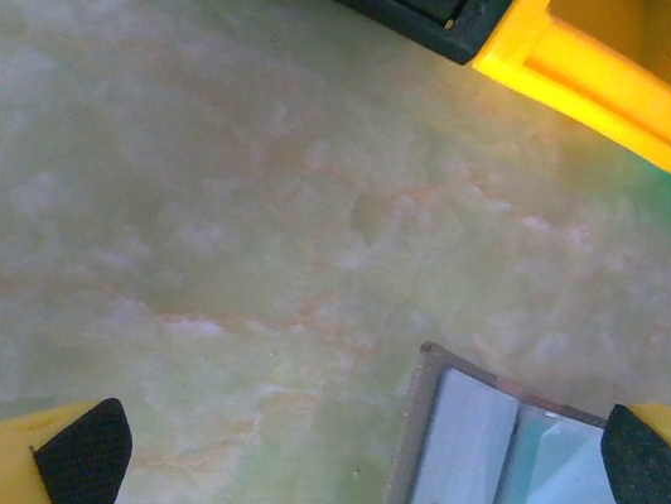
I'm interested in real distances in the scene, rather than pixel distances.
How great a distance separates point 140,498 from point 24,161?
4.36 inches

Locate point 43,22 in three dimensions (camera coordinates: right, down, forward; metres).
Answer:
(-0.093, -0.073, 0.160)

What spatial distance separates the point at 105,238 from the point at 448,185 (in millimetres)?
132

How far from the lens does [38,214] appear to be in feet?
0.511

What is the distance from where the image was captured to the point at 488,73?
0.184 metres

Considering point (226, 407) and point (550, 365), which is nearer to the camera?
point (226, 407)

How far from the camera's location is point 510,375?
21.0 centimetres

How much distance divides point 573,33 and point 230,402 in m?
0.179

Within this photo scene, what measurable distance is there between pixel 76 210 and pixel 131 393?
2.38 inches

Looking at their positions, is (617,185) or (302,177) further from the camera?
(617,185)

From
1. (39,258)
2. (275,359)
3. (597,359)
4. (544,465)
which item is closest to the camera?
(39,258)

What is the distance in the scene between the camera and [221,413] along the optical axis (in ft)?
0.556

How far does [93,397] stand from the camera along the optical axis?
0.157 m

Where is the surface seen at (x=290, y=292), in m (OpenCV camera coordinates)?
(-0.016, 0.014, 0.180)

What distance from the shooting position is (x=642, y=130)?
20.1 centimetres

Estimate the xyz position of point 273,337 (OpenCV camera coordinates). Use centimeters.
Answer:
(-2.2, 3.0, 17.7)

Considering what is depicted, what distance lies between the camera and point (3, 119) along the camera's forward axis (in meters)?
0.154

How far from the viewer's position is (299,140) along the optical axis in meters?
0.186

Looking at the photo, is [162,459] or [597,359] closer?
[162,459]

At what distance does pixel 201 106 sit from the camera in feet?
0.573

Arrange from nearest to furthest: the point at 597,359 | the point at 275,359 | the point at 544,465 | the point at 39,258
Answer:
the point at 39,258, the point at 275,359, the point at 544,465, the point at 597,359

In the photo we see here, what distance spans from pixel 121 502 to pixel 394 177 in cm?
14.6

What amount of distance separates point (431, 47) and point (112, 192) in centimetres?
12.1
